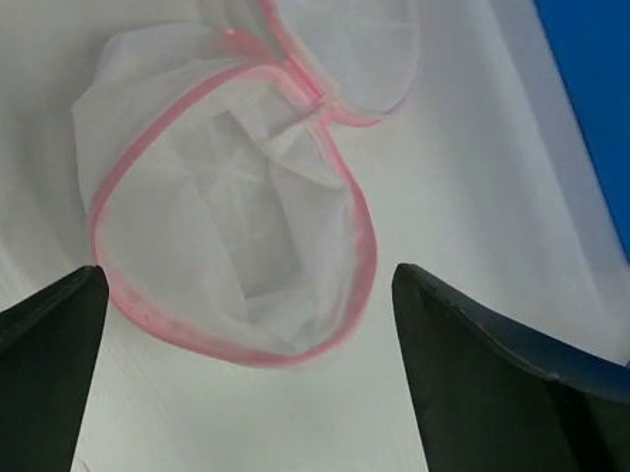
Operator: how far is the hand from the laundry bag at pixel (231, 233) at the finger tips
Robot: 171 millimetres
